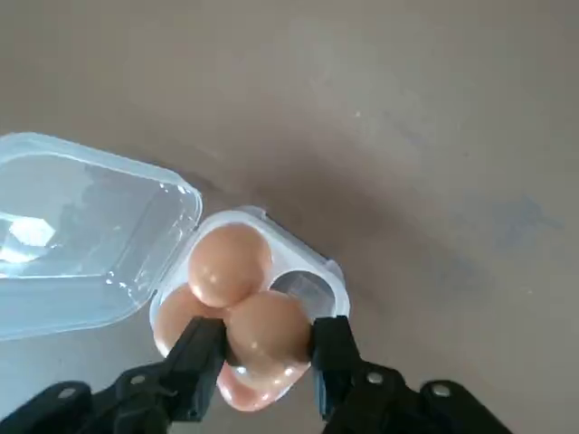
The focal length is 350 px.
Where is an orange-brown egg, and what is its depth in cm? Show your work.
Position in the image: (268, 325)
Edge pixels: (267, 291), (269, 388)
Span in the image = √((269 − 267)² + (388 − 291)²) = 97 px
True span ≈ 3.5 cm
Depth = focal length × true span / span in the image = 350 × 3.5 / 97 = 12.6 cm
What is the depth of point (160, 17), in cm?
21.4
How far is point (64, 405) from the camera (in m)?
0.085
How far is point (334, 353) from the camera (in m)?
0.111
